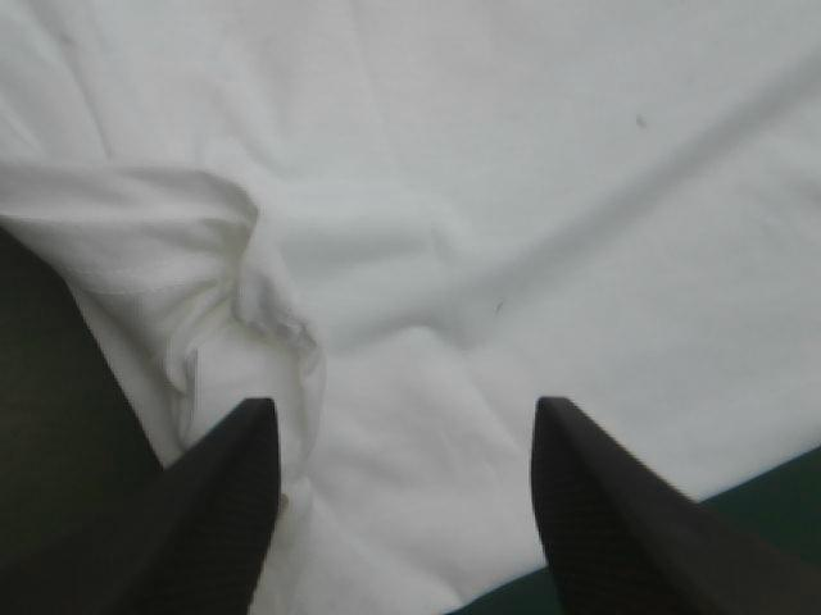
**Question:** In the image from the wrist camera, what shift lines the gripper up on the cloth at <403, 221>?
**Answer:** The sideways and vertical offset from the gripper's axis to the cloth at <403, 221> is 0.1 inches left and 0.6 inches up.

